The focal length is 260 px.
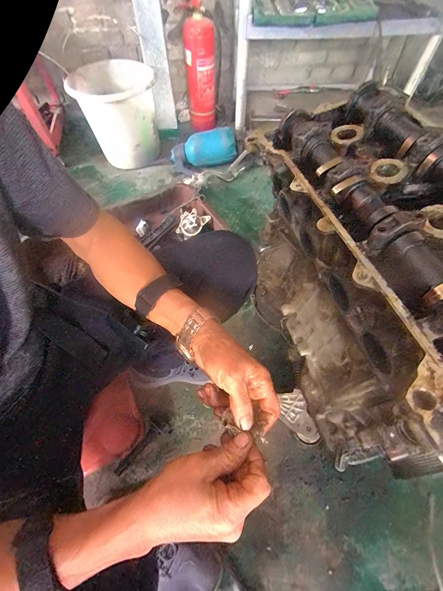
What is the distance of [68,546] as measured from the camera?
0.693ft

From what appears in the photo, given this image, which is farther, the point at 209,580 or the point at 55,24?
the point at 55,24

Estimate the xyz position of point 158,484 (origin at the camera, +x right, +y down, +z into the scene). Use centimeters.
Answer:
(-5.5, 16.6, 22.8)

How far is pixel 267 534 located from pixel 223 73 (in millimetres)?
1585

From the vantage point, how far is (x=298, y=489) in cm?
55.9

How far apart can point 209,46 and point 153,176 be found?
571 millimetres

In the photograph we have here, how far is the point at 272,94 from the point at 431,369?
143.4 centimetres

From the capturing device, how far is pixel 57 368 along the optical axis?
1.159 feet

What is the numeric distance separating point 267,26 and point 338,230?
0.979 meters

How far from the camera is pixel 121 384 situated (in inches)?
25.58

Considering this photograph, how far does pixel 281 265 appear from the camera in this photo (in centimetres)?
56.3

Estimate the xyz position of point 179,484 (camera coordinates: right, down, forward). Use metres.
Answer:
(-0.037, 0.163, 0.225)

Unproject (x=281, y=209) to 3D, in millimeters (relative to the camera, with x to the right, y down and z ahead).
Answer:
(97, -141, 425)

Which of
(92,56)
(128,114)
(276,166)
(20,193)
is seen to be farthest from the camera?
(92,56)

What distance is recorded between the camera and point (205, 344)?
0.933 ft

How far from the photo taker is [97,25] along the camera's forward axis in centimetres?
104.0

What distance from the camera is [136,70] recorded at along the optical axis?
1.011m

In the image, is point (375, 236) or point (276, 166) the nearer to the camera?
point (375, 236)

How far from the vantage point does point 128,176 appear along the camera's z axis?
45.65 inches

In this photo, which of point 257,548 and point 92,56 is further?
point 92,56

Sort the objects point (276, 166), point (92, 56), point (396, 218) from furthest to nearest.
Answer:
point (92, 56) → point (276, 166) → point (396, 218)

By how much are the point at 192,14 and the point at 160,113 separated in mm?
362

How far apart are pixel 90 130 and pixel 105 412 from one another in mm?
1129
